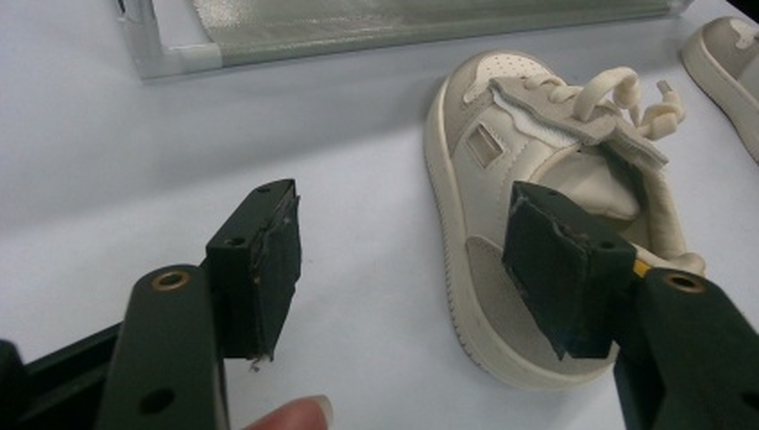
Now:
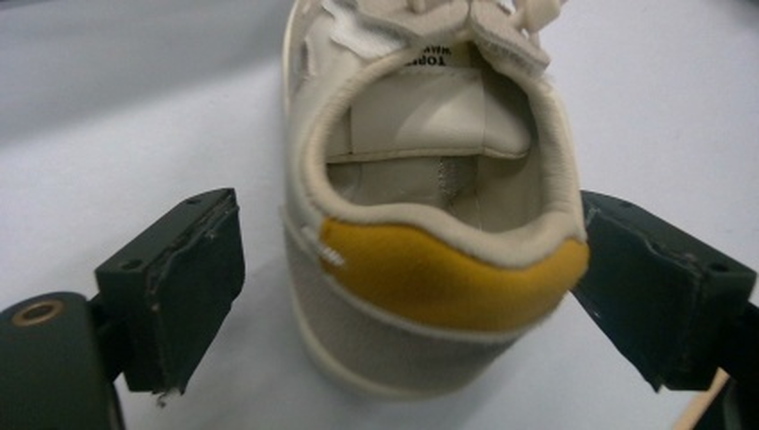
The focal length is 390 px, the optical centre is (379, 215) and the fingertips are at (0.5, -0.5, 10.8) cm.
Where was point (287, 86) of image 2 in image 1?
[446, 151]
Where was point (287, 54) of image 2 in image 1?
[441, 128]
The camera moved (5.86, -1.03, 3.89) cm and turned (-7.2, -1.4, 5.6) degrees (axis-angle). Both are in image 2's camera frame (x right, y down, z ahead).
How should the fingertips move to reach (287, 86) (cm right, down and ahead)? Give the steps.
Same point in image 1: (446, 151)
Lens distortion: small
Without the rotation = (446, 151) rotated by (7.2, 1.4, -5.6) degrees = (449, 92)
Parallax in x = 449 - 287 = 162 px
Pixels from centre = 449 - 379 = 70 px
Depth = (focal length * move right - pixels from centre * move ahead) / parallax = (390 * 5.86 - 70 * 3.89) / 162 = (2285.4 - 272.3) / 162 = 2013.1 / 162 = 12.4 cm
Right of the camera = (x - centre x) * depth / focal length = (287 - 379) * 12.4 / 390 = -2.9 cm
Down from the camera = (y - centre y) * depth / focal length = (86 - 215) * 12.4 / 390 = -4.1 cm
Offset = (right, down, depth) - fingertips = (-2.9, -4.1, 12.4) - (0.5, -0.5, 10.8) = (-3.4, -3.6, 1.6) cm
Between the fingers? no
